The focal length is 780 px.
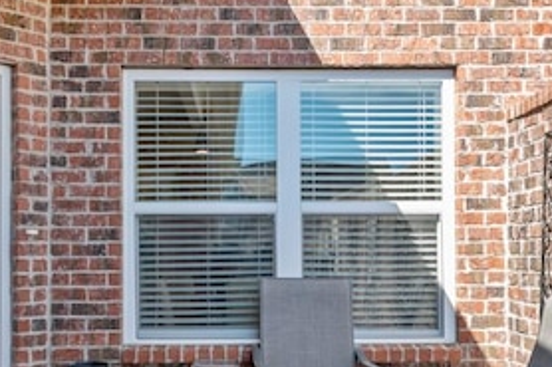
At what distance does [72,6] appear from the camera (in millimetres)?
4364

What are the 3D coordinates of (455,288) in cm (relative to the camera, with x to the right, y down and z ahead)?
(99, 60, 460)

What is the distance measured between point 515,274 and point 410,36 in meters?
1.44

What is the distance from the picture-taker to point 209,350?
4262 millimetres

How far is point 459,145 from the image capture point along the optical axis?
4.67 m

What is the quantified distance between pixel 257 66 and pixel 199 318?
4.80ft

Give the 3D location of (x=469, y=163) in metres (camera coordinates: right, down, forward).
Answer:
(1.06, -0.10, 4.67)

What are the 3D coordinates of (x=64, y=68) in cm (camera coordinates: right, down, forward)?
(-118, -65, 433)

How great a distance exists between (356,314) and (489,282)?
2.44 feet

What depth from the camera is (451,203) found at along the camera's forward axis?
4.68m

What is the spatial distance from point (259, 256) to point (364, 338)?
0.75 metres

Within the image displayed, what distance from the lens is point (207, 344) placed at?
4.27m

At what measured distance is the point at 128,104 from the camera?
4452 mm

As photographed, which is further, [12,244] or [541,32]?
[541,32]

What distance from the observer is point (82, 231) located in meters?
4.26

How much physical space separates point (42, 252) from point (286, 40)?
71.2 inches

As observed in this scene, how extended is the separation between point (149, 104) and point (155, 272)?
973mm

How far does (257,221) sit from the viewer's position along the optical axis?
4544mm

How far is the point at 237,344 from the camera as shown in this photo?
170 inches
